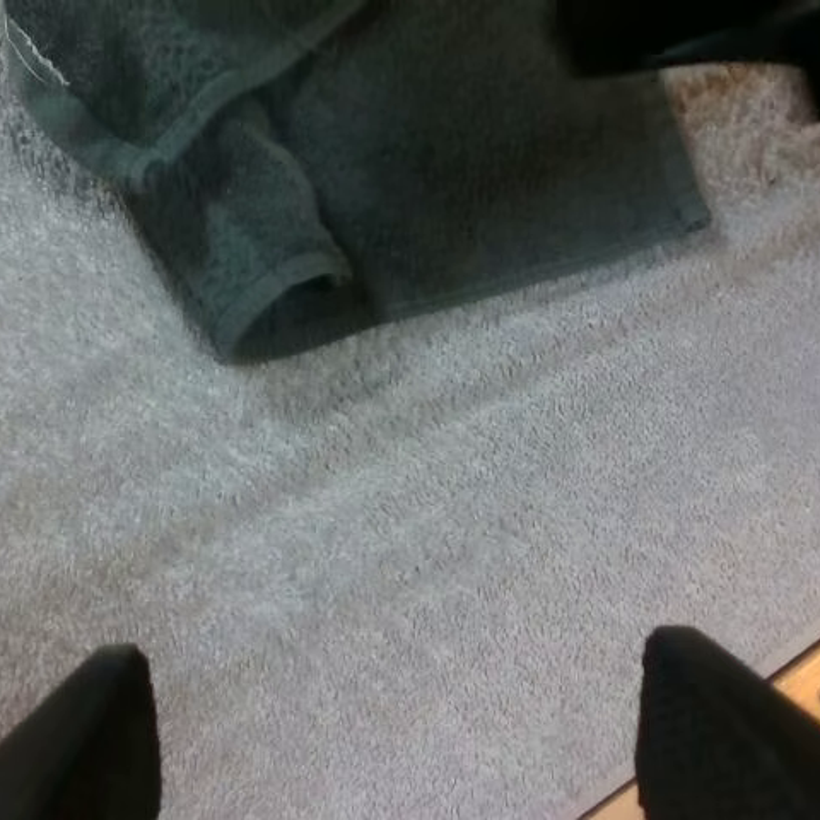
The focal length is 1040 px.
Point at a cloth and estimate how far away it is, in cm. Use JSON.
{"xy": [333, 166], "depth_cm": 36.3}
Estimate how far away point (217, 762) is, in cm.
32.5
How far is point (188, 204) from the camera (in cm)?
35.1
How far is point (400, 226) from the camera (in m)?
0.36
